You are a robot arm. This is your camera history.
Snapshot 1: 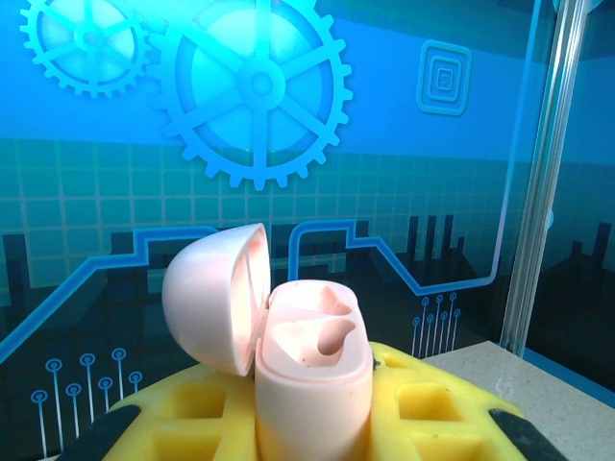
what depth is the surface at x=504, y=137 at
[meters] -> 0.729 m.
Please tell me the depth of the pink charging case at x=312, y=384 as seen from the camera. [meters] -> I'd estimate 0.063 m.
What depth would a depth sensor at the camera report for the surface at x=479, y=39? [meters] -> 0.652 m, roughly.
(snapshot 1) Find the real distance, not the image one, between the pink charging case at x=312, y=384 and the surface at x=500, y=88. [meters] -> That's roughly 0.786 m.
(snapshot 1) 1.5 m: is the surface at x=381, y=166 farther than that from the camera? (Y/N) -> N.
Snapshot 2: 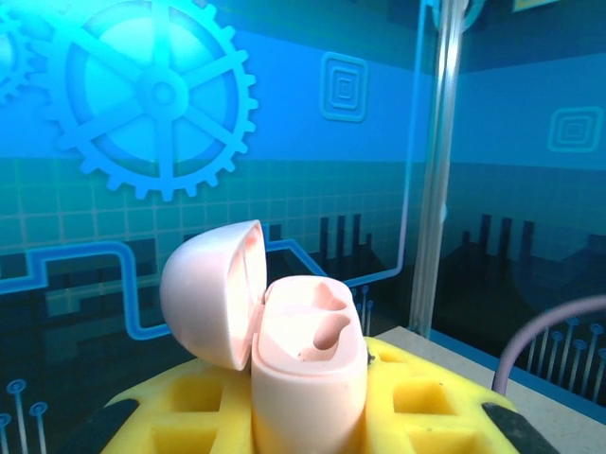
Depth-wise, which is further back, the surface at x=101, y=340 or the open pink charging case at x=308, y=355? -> The surface at x=101, y=340 is further.
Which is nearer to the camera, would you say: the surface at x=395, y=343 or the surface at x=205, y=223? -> The surface at x=205, y=223.
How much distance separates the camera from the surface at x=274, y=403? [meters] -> About 0.065 m.
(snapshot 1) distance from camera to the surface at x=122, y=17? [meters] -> Its depth is about 0.425 m.
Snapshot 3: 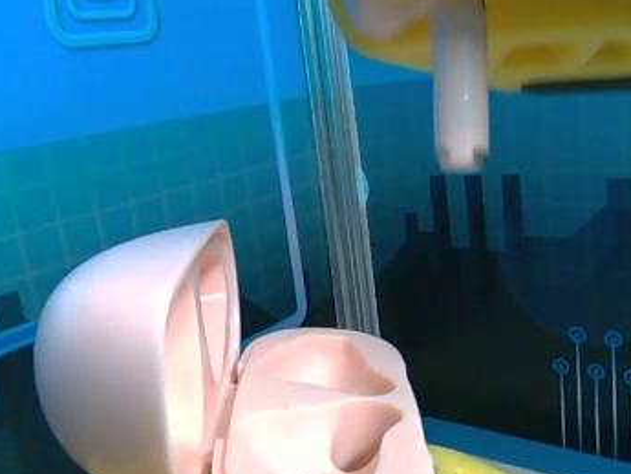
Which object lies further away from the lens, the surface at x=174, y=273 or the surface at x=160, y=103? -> the surface at x=160, y=103
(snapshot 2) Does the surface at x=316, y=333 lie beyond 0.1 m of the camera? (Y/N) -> N.
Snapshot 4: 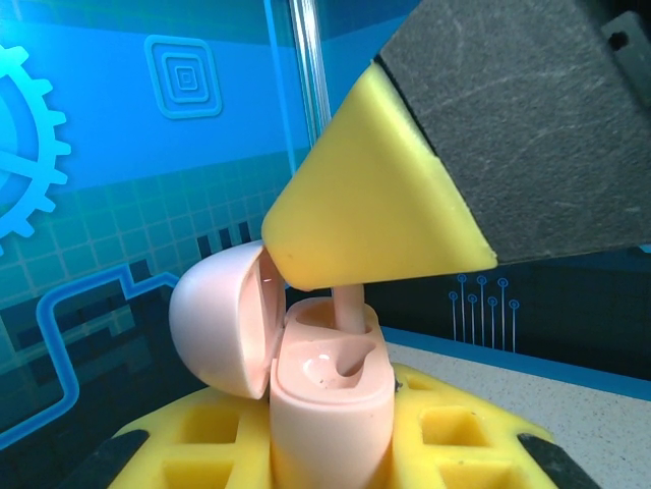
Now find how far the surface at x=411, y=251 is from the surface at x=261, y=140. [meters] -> About 0.696 m.
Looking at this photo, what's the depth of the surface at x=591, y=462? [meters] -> Looks like 0.476 m.
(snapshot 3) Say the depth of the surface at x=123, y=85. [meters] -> I'd say 0.642 m.
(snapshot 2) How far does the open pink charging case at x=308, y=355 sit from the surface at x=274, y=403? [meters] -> Straight line: 0.013 m.
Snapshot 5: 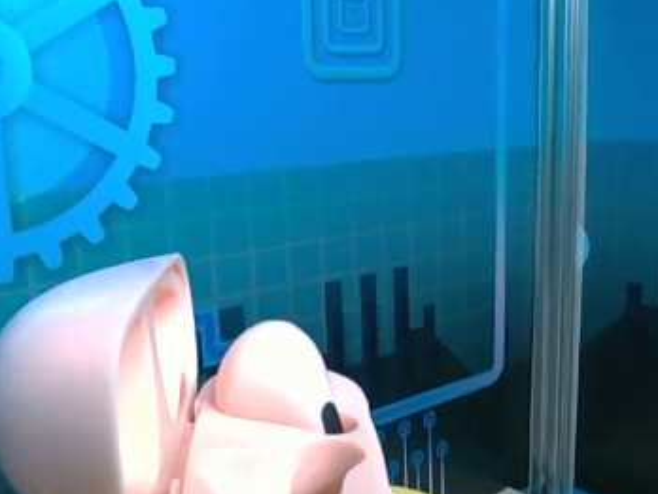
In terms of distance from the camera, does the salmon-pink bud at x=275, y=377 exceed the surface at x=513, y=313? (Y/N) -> N.
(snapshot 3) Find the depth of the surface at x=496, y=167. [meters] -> Approximately 0.752 m.
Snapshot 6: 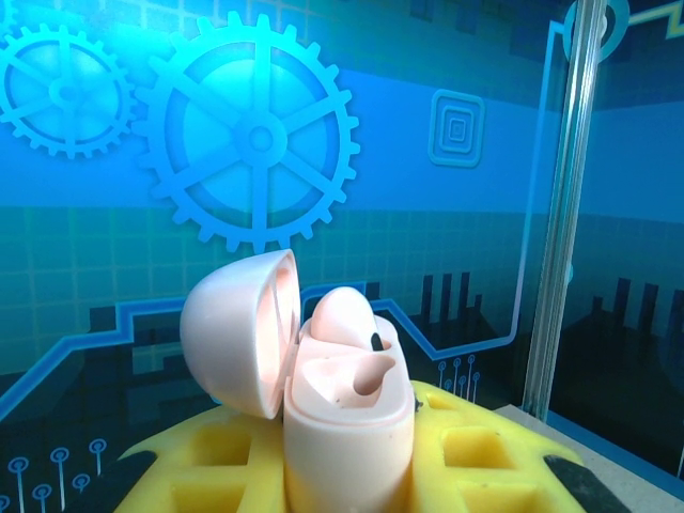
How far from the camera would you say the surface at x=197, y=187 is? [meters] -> It's roughly 0.491 m from the lens.
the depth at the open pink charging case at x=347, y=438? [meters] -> I'd say 0.062 m.
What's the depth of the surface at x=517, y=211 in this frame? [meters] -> About 0.777 m.
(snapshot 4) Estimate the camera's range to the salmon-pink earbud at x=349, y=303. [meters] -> Somewhere near 0.082 m.
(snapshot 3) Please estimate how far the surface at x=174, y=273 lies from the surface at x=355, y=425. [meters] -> About 0.026 m, straight-line.
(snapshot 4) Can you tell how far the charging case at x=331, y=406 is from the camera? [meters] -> It's about 0.062 m away.
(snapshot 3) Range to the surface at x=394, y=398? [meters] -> 0.082 m or so.
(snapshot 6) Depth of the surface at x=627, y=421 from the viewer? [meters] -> Looks like 0.740 m.
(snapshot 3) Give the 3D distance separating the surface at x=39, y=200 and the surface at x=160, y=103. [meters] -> Roughly 0.154 m.
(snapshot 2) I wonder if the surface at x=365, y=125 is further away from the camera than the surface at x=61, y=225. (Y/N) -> Y.
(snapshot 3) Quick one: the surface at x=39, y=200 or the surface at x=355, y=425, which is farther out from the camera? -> The surface at x=39, y=200 lies farther out.
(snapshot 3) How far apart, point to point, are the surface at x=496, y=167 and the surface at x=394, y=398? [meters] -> About 0.700 m.
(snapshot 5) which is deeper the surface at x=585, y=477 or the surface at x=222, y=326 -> It's the surface at x=585, y=477.
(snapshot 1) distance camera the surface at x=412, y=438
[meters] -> 0.061 m or so.
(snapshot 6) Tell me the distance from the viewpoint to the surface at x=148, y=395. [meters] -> The depth is 0.500 m.
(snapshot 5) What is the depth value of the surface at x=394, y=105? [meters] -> It's roughly 0.707 m from the lens.
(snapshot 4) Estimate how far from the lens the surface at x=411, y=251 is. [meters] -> Close to 0.060 m.
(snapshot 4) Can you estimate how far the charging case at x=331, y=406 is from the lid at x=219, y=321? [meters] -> Estimated: 0.023 m.
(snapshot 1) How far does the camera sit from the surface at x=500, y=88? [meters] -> Its depth is about 0.697 m.
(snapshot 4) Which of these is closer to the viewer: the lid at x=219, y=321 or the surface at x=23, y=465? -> The lid at x=219, y=321, it seems.
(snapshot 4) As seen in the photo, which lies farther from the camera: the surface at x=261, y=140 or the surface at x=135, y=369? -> That's the surface at x=261, y=140.
